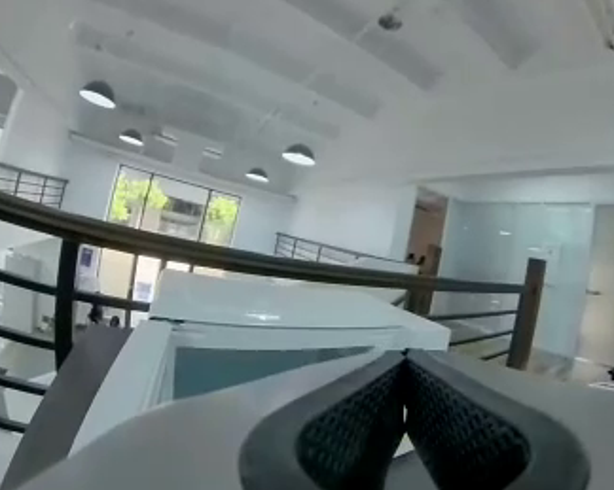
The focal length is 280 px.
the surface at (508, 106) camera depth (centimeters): 252.8
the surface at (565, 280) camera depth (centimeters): 325.4
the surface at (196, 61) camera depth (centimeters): 463.3
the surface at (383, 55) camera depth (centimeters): 333.1
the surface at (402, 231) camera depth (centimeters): 460.8
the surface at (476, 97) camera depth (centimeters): 295.9
